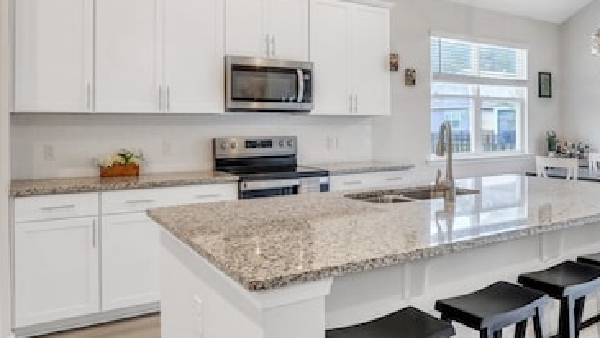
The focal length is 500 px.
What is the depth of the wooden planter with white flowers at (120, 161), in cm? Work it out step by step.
Endpoints: (97, 164), (142, 161)
Actual size ≈ 33.2 cm
Size in the image = √((142 - 97)² + (164 - 161)²) = 45 px
Depth = focal length × actual size / size in the image = 500 × 33.2 / 45 = 368.9 cm
